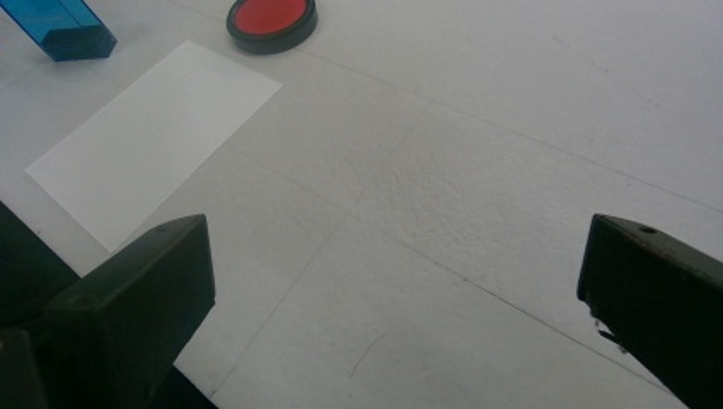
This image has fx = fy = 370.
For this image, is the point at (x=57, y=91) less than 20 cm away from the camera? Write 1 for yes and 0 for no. 0
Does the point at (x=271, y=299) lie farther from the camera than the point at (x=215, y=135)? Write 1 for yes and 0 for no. 0
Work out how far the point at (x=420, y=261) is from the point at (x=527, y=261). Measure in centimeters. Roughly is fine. 5 cm
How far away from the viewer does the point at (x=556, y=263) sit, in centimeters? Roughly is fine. 17 cm
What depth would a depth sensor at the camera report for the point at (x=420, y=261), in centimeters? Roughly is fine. 18 cm
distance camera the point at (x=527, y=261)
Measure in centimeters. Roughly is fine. 17 cm
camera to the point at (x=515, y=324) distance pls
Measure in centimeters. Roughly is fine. 16 cm
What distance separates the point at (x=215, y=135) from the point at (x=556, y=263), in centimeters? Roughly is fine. 21 cm
